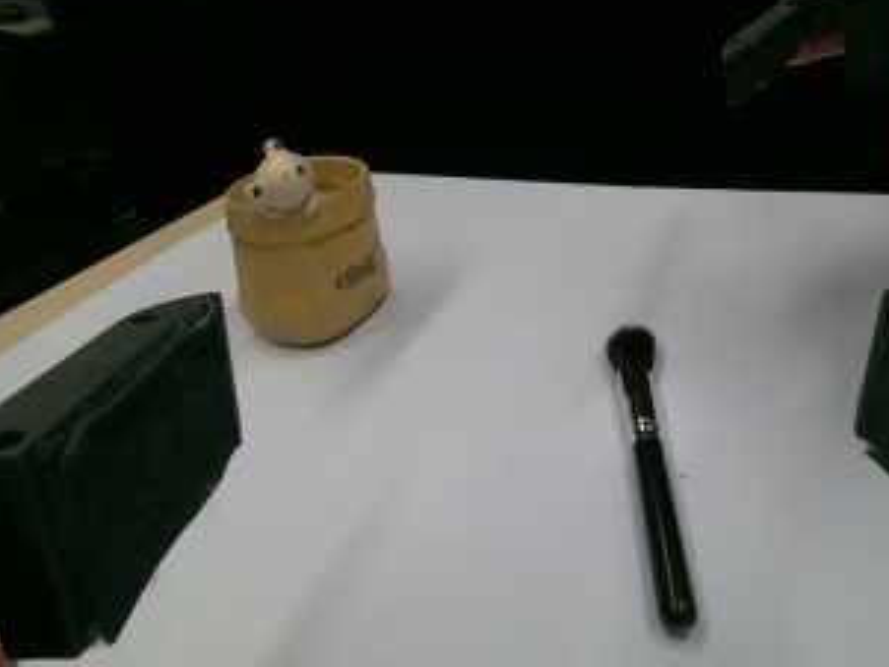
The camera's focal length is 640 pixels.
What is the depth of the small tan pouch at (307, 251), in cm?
32.7
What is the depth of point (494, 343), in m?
0.332
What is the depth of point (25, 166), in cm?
142.6
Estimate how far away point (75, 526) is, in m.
0.061
